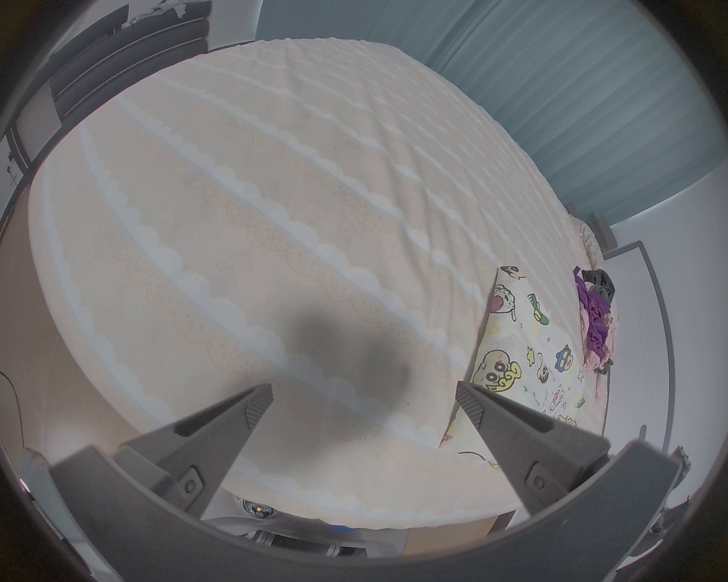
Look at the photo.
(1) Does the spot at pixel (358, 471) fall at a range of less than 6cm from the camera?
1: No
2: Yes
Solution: 1: No
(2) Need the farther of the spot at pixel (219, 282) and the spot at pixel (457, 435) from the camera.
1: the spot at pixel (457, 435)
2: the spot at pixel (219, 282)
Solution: 1: the spot at pixel (457, 435)
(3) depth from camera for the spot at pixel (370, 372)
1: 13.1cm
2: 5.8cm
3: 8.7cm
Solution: 1: 13.1cm
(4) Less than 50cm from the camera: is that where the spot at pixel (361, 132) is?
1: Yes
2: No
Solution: 1: Yes
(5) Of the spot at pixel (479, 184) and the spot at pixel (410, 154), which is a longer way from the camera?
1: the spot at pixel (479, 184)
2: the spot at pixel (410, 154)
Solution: 1: the spot at pixel (479, 184)
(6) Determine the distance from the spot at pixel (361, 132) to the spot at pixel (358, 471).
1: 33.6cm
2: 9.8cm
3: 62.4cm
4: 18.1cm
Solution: 1: 33.6cm
